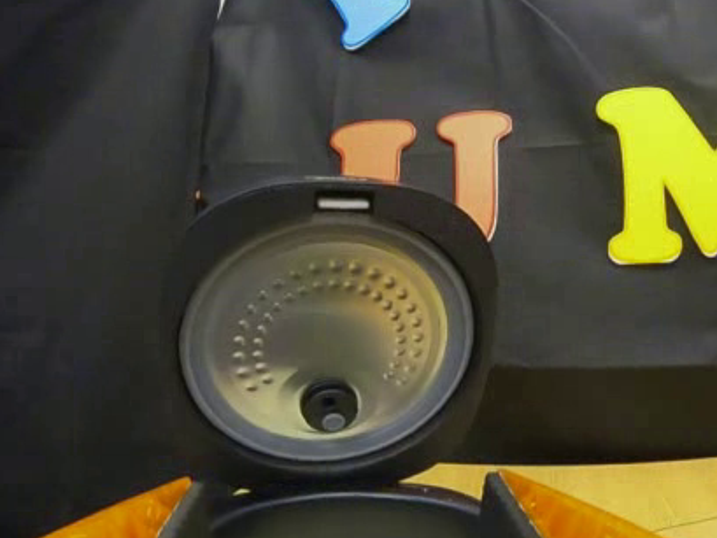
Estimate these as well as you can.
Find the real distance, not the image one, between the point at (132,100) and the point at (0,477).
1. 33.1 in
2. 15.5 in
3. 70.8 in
1
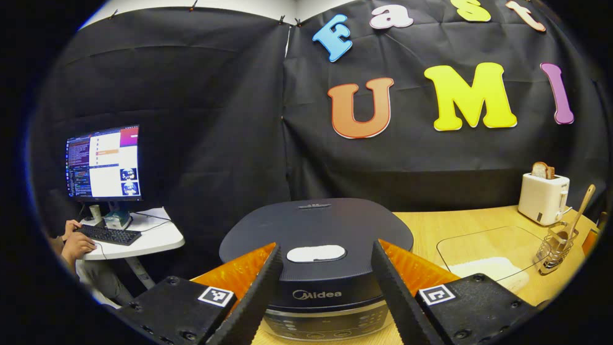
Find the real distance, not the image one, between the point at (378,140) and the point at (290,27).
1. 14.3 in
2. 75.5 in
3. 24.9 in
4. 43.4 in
4
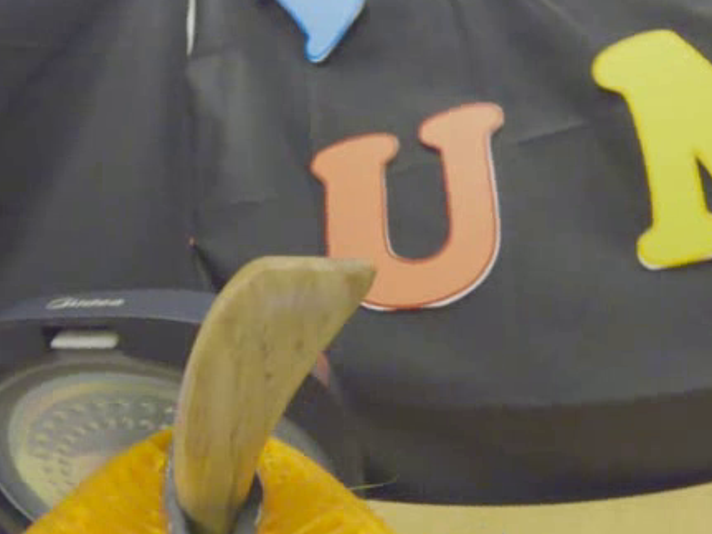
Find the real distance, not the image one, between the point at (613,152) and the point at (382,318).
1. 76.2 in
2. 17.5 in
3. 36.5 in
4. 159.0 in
2
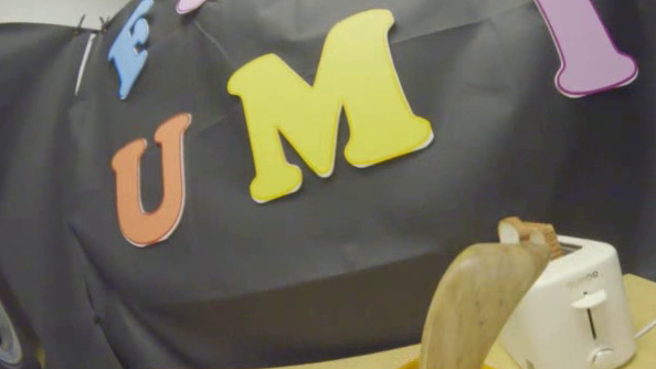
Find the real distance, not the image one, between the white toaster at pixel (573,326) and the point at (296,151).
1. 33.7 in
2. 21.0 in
2
